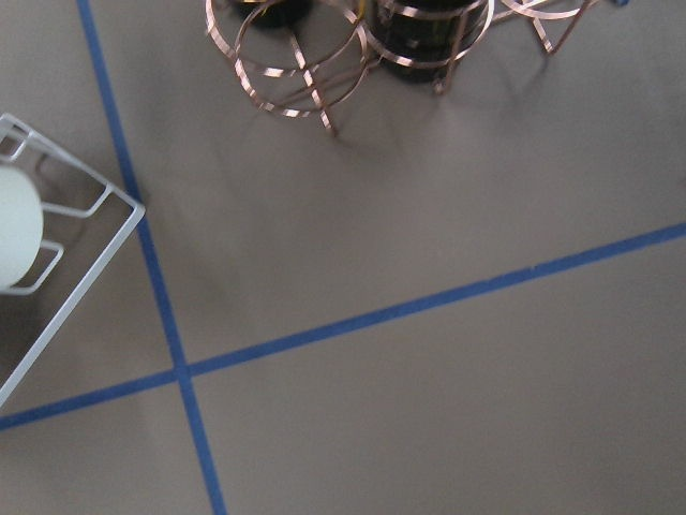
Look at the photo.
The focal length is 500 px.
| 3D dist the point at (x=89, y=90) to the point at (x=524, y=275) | 36 cm |
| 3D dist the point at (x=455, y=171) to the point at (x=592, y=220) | 10 cm |
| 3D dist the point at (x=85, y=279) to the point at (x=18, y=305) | 6 cm |
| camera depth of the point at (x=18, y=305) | 38 cm |
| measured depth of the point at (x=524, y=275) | 36 cm |
